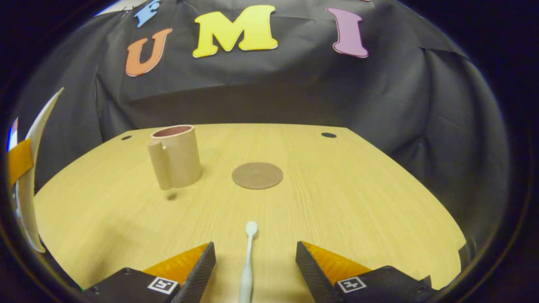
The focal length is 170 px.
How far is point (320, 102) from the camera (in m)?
0.60
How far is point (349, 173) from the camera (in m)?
0.31
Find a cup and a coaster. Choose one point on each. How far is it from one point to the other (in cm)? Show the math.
Cup: at (172, 147), depth ≈ 23.4 cm
Coaster: at (254, 174), depth ≈ 30.9 cm
Difference in the image plane ≈ 13.4 cm
Depth difference = 30.9 - 23.4 = 7.5 cm
Straight-line distance = sqrt(difference in the image plane^2 + depth difference^2) = sqrt(13.4^2 + 7.5^2) = 15.4 cm
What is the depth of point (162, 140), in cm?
22.4
